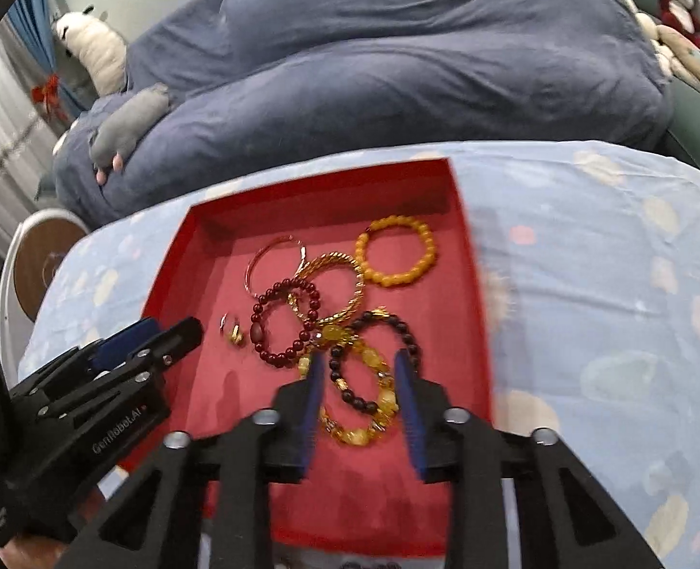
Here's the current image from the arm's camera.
further back: the surface at [335, 182] or the surface at [453, 402]: the surface at [335, 182]
further back: the surface at [417, 251] or the surface at [435, 134]: the surface at [435, 134]
further back: the surface at [129, 229] or the surface at [605, 270]: the surface at [129, 229]
the surface at [215, 321] depth (from camera): 23.6 cm
